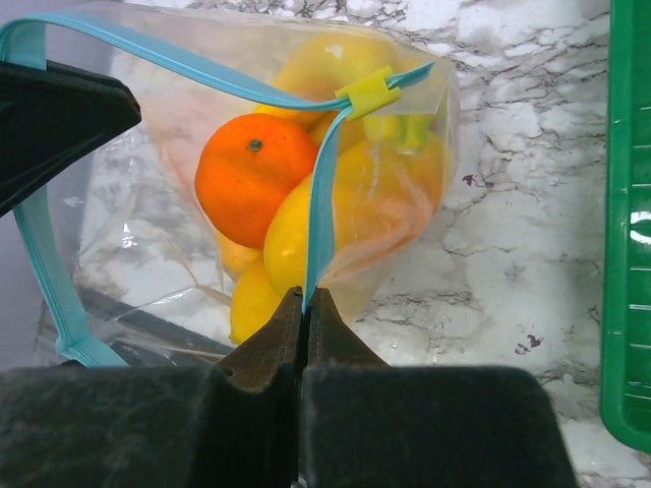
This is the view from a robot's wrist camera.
further back: pixel (74, 180) or pixel (280, 329) = pixel (74, 180)
closer to viewer pixel (138, 194) vs pixel (342, 343) = pixel (342, 343)
proximity winner pixel (70, 179) vs pixel (217, 287) = pixel (217, 287)
estimated depth of pixel (576, 193) (cm) = 29.2
